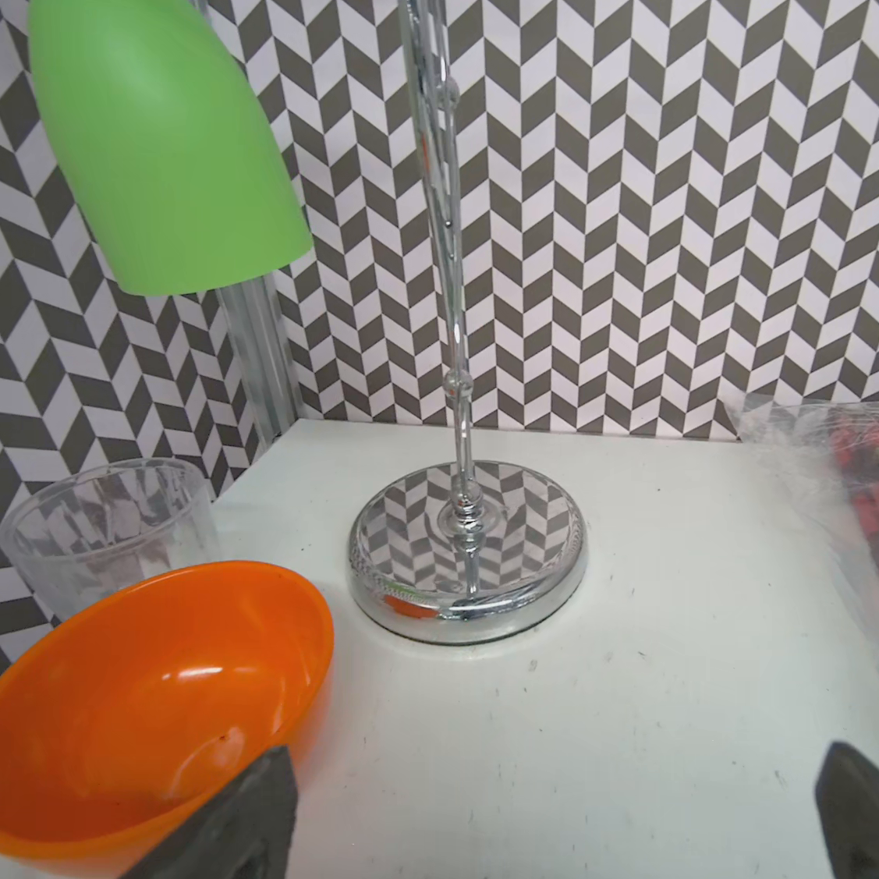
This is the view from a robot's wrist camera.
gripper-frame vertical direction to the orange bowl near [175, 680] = Down.
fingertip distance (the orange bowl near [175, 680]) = 247 mm.
